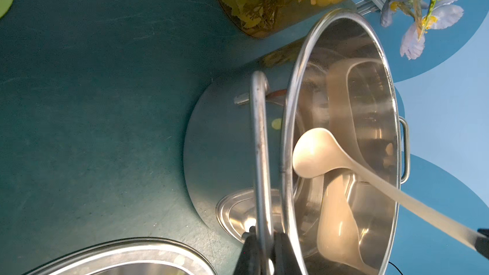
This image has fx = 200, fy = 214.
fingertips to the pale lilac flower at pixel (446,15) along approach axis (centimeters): 17.2
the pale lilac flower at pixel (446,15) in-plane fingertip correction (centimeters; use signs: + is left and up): -19.0, 8.6
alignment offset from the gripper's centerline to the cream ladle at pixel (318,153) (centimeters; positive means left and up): -7.3, -9.1
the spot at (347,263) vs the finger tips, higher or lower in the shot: lower
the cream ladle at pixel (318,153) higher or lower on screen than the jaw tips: higher
